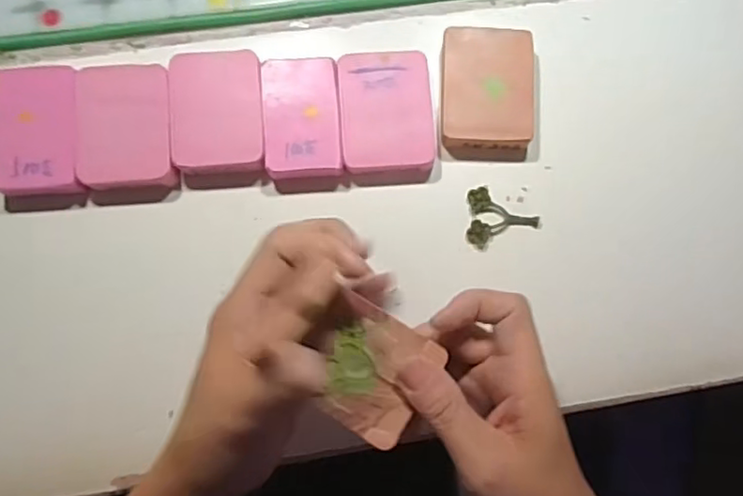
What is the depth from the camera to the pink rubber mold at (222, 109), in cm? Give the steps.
Opposite edges: (221, 51), (220, 182)
Actual span across the line of sight ≈ 7.6 cm
Span in pixels = √((221 - 220)² + (182 - 51)²) = 131 px
Focal length ≈ 600 px
Depth = focal length × actual span / span in pixels = 600 × 7.6 / 131 = 34.8 cm
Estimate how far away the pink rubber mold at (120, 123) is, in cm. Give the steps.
Opposite edges: (124, 64), (124, 197)
Actual span across the line of sight ≈ 7.7 cm
Span in pixels = 197 - 64 = 133 px
Depth = focal length × actual span / span in pixels = 600 × 7.7 / 133 = 34.7 cm
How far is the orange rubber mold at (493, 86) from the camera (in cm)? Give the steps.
Opposite edges: (488, 27), (488, 161)
Actual span across the line of sight ≈ 8.1 cm
Span in pixels = 161 - 27 = 134 px
Depth = focal length × actual span / span in pixels = 600 × 8.1 / 134 = 36.3 cm
